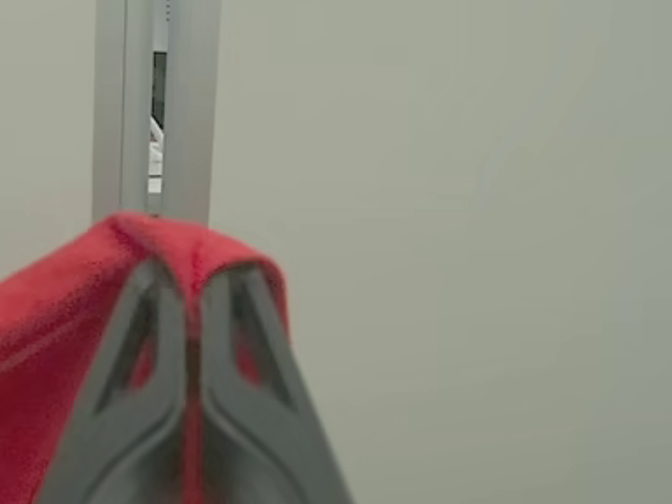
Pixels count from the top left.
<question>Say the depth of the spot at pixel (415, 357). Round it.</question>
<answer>56 cm.</answer>
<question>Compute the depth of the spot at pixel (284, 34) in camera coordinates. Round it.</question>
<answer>52 cm.</answer>
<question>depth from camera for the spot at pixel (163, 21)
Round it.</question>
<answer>52 cm.</answer>
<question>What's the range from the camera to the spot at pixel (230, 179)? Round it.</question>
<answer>55 cm.</answer>
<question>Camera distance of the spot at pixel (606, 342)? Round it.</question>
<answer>56 cm.</answer>
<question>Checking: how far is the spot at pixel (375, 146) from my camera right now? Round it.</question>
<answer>54 cm.</answer>
